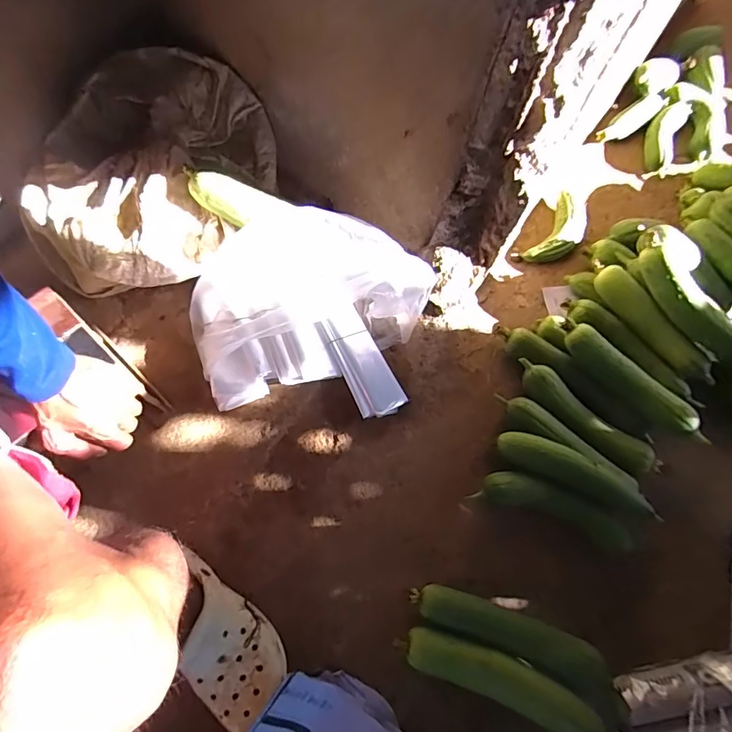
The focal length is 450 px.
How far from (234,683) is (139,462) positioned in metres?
0.329

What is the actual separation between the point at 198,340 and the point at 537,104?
56.1cm

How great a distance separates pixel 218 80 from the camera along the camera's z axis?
75.1cm

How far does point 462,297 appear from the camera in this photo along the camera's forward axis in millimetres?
783

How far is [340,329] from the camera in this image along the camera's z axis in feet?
2.371

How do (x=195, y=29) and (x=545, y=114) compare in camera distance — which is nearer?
(x=545, y=114)

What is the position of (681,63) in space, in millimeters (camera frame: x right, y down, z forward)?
(655, -627, 989)

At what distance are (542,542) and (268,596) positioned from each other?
0.390 m

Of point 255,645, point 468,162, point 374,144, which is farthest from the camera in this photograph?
point 374,144

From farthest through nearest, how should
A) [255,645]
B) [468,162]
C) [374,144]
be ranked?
1. [374,144]
2. [468,162]
3. [255,645]

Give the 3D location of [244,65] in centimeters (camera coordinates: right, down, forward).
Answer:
(-20.5, -50.3, 76.6)

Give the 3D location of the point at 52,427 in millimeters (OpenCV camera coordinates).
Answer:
(-348, 69, 484)

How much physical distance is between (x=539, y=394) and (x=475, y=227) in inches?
10.92

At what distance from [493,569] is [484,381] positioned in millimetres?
288

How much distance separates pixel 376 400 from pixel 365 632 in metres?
0.329

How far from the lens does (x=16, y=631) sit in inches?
6.98

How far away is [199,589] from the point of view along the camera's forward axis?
54.9 centimetres

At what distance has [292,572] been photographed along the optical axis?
24.78 inches

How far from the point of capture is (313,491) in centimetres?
67.2

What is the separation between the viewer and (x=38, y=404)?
0.471 metres

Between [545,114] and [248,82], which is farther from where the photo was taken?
[248,82]

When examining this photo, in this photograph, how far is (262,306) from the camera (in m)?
0.715

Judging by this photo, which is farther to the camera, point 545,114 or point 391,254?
point 391,254
